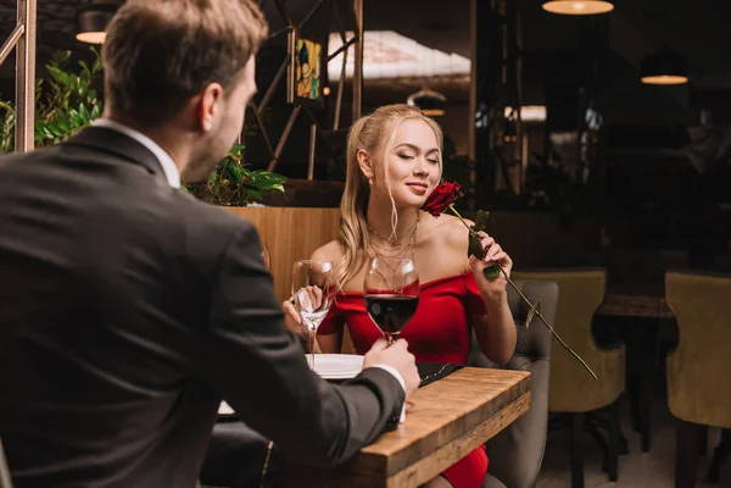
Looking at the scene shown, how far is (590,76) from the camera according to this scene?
8.93 metres

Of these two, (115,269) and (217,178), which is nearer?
(115,269)

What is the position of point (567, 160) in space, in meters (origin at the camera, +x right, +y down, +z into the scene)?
(1.93, -0.80, 8.70)

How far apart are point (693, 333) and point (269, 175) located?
207 centimetres

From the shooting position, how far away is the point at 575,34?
887cm

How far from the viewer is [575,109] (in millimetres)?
8742

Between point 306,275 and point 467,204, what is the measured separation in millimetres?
3822

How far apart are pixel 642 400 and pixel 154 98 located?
171 inches

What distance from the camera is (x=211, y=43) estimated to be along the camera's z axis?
45.7 inches

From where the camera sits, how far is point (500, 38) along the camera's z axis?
7.30m

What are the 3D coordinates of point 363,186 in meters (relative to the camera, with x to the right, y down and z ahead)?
(-0.01, -0.18, 2.77)

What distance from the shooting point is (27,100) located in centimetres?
243

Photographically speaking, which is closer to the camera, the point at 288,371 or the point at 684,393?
the point at 288,371

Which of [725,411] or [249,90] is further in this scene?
[725,411]

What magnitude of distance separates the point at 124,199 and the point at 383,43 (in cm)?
542

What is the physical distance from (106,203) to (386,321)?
763 millimetres

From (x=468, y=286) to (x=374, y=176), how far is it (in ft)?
1.38

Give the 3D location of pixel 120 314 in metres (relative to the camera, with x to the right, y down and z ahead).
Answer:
(-0.29, 0.08, 1.08)

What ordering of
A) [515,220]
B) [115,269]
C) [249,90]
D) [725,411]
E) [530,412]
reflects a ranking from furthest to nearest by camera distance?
[515,220] > [725,411] > [530,412] > [249,90] > [115,269]

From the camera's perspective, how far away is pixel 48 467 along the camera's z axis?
3.57ft

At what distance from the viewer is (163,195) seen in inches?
44.1

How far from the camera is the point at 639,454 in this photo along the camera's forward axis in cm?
478

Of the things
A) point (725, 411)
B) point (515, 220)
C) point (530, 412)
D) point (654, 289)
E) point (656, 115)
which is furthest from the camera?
point (656, 115)
